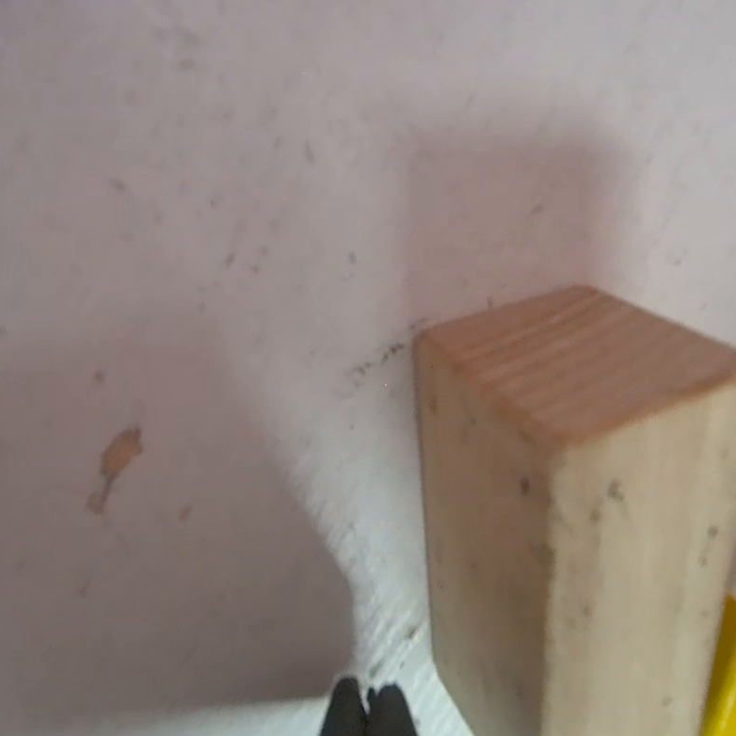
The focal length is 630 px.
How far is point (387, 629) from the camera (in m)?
0.100
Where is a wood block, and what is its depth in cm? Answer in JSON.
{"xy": [586, 409], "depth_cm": 6.6}
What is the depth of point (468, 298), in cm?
8.4
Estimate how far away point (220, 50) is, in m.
0.062
